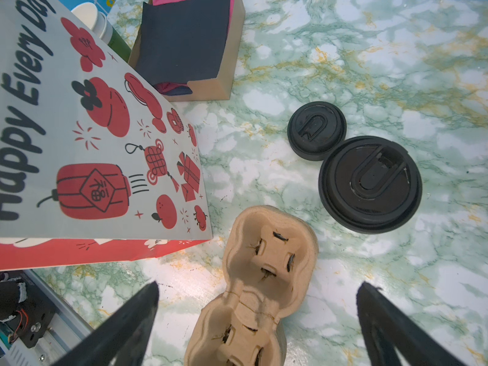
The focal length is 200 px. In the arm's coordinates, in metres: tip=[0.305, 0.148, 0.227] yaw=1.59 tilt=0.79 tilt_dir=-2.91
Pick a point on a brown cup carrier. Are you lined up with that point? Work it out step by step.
Brown cup carrier: at (271, 248)
Going straight down, the gripper lands at: (282, 266)
Error right in the picture: about -0.015 m
Error up in the picture: about 0.020 m
Picture right, in the arm's axes = (cos(yaw), sin(yaw)) = (cos(1.59), sin(1.59)) = (-0.019, 1.000)
Picture up, in the arm's axes = (-sin(yaw), cos(yaw)) = (-1.000, -0.019)
Move = error right * picture right + error up * picture up = -0.015 * (-0.019, 1.000) + 0.020 * (-1.000, -0.019) = (-0.020, -0.015) m
New position = tip + move = (0.305, 0.148) + (-0.020, -0.015) = (0.285, 0.133) m
Distance to move = sqrt((-0.020)^2 + (-0.015)^2) = 0.025 m
Lined up (within 0.02 m)? 0.025 >= 0.02, so no
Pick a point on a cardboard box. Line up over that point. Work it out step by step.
Cardboard box: at (212, 89)
Going straight down, the gripper lands at: (282, 266)
Error right in the picture: about -0.115 m
Error up in the picture: about 0.276 m
Picture right, in the arm's axes = (cos(yaw), sin(yaw)) = (cos(1.59), sin(1.59)) = (-0.019, 1.000)
Picture up, in the arm's axes = (-sin(yaw), cos(yaw)) = (-1.000, -0.019)
Move = error right * picture right + error up * picture up = -0.115 * (-0.019, 1.000) + 0.276 * (-1.000, -0.019) = (-0.274, -0.120) m
New position = tip + move = (0.305, 0.148) + (-0.274, -0.120) = (0.031, 0.028) m
Distance to move = sqrt((-0.274)^2 + (-0.120)^2) = 0.299 m
Lined up to begin with (within 0.02 m)? 0.299 >= 0.02, so no
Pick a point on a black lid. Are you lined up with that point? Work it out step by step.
Black lid: at (371, 184)
Going straight down, the gripper lands at: (282, 266)
Error right in the picture: about 0.087 m
Error up in the picture: about 0.070 m
Picture right, in the arm's axes = (cos(yaw), sin(yaw)) = (cos(1.59), sin(1.59)) = (-0.019, 1.000)
Picture up, in the arm's axes = (-sin(yaw), cos(yaw)) = (-1.000, -0.019)
Move = error right * picture right + error up * picture up = 0.087 * (-0.019, 1.000) + 0.070 * (-1.000, -0.019) = (-0.072, 0.086) m
New position = tip + move = (0.305, 0.148) + (-0.072, 0.086) = (0.233, 0.234) m
Distance to move = sqrt((-0.072)^2 + 0.086^2) = 0.112 m
Lined up (within 0.02 m)? 0.112 >= 0.02, so no
